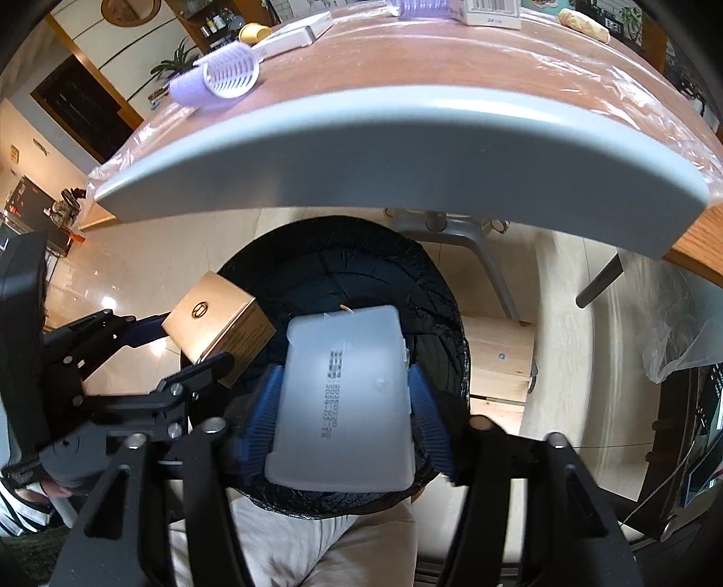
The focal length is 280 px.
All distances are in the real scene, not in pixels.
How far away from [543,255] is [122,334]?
107.5 centimetres

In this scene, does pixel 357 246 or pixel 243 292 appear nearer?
pixel 243 292

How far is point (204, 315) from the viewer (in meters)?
0.16

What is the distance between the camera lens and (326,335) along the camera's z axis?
0.12 m

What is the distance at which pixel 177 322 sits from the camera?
0.17 metres

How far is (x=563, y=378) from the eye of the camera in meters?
0.64

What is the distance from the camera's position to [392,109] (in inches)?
1.99

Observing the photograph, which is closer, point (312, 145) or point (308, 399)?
point (312, 145)

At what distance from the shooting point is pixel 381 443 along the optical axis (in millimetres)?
91

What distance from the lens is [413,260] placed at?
195 mm

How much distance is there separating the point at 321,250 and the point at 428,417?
7.07 inches

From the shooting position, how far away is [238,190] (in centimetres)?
9.2

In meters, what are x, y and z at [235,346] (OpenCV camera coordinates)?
(-0.073, 0.027, 0.168)

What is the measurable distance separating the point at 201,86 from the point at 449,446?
20.5 cm

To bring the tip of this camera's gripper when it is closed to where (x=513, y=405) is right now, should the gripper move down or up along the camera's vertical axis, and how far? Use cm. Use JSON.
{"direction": "down", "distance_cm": 10.5}

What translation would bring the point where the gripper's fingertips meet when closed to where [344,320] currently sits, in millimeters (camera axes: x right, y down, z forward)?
(-3, -30, -10)

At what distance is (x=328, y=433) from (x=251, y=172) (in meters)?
0.10

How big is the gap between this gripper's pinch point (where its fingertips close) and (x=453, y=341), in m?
0.08

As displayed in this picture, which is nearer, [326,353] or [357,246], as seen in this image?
[326,353]

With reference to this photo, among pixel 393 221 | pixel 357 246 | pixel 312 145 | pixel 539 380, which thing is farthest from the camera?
pixel 393 221

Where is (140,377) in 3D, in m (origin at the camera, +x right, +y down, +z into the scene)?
(-1.079, 0.376, 1.115)

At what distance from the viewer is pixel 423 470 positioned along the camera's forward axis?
145 mm

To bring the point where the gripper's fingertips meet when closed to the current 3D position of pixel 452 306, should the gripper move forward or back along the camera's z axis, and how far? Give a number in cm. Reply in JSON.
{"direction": "forward", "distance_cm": 4.2}

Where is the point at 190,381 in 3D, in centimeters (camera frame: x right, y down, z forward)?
(-8.8, 4.3, 13.3)

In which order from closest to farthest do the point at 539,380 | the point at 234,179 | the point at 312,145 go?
the point at 312,145 < the point at 234,179 < the point at 539,380

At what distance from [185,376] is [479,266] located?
0.89 metres

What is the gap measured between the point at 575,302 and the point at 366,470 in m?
0.97
